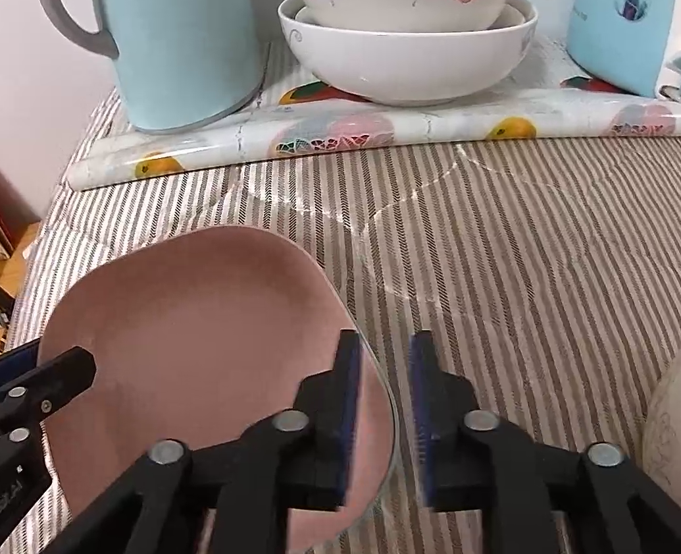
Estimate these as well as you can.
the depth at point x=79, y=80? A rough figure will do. I'd estimate 357 mm.
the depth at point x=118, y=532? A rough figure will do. I'd estimate 53 mm.
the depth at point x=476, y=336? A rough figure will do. I'd estimate 193 mm.
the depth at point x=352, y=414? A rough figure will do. I'd estimate 85 mm.
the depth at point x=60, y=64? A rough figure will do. I'd estimate 334 mm.
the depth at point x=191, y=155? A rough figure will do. I'd estimate 253 mm.
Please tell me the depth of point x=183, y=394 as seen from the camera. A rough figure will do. Close to 164 mm.
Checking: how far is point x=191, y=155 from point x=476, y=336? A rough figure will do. About 211 mm apart.
